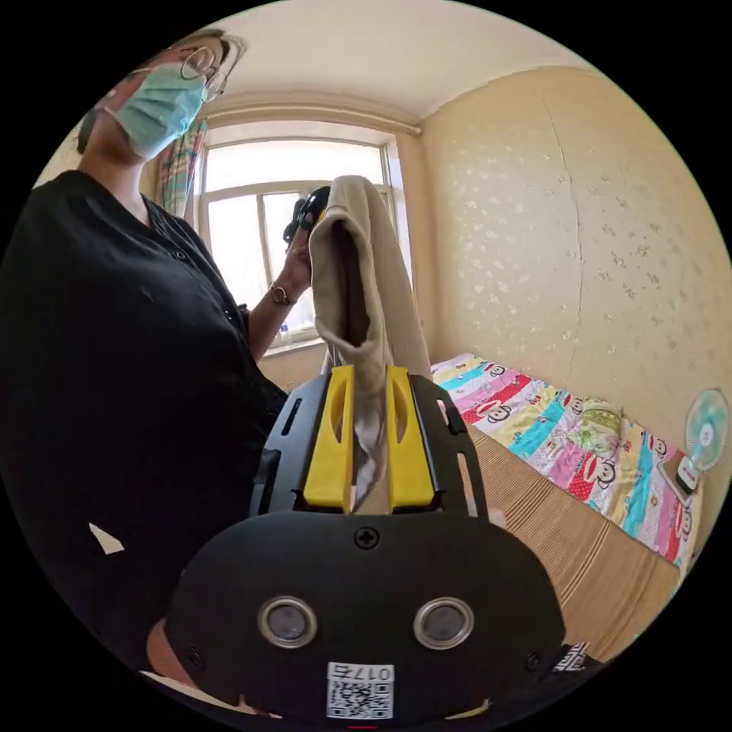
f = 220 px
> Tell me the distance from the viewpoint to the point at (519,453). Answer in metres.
about 1.079 metres
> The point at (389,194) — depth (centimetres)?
about 209.7 centimetres
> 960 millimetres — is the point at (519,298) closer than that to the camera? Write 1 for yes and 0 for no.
0
